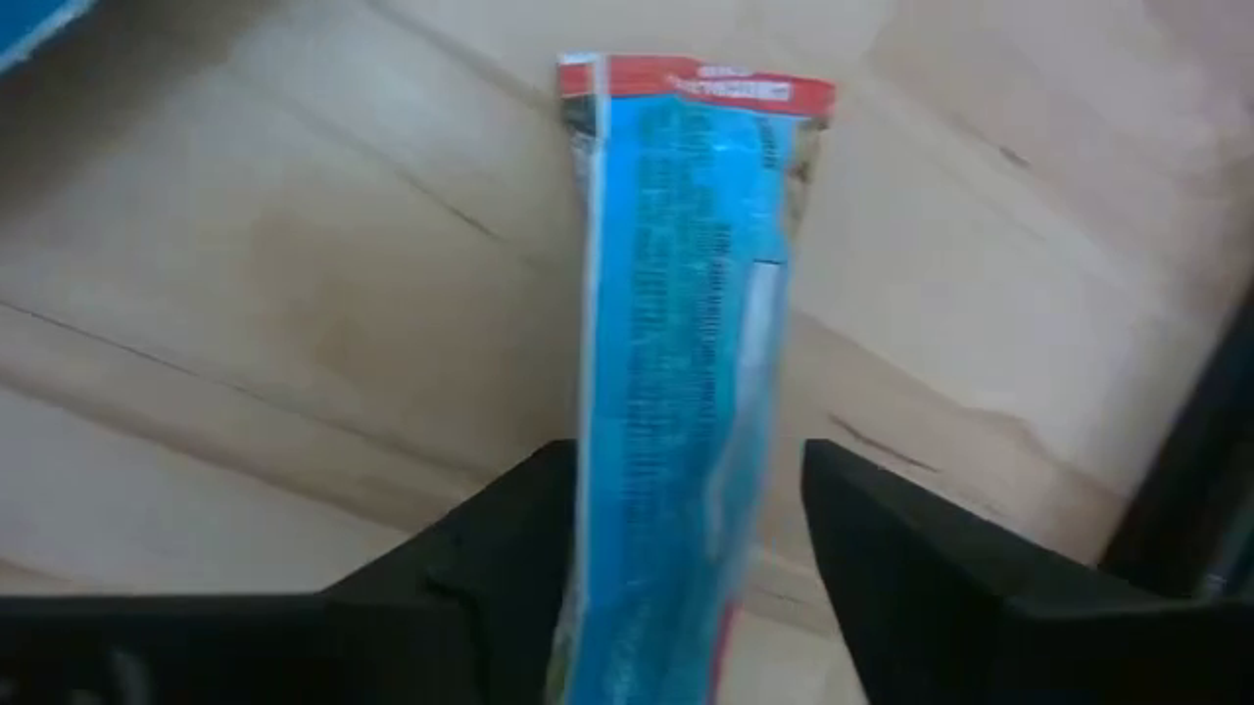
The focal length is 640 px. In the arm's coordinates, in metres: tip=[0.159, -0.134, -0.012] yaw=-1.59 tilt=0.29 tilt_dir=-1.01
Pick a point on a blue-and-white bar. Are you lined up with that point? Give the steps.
Blue-and-white bar: at (676, 353)
Spot straight below the gripper: (689, 463)
Offset right in the image ~ -0.008 m
Offset up in the image ~ 0.022 m
Image right, in the arm's axes = (cos(yaw), sin(yaw)) = (cos(-1.59), sin(-1.59)) = (-0.019, -1.000)
Image up, in the arm's axes = (-sin(yaw), cos(yaw)) = (1.000, -0.019)
Move = offset right * image right + offset up * image up = -0.008 * (-0.019, -1.000) + 0.022 * (1.000, -0.019) = (0.022, 0.008) m
New position = tip + move = (0.159, -0.134) + (0.022, 0.008) = (0.181, -0.126) m
Distance to move = sqrt(0.022**2 + 0.008**2) = 0.023 m
Lined up (within 0.02 m)? 0.023 >= 0.02, so no
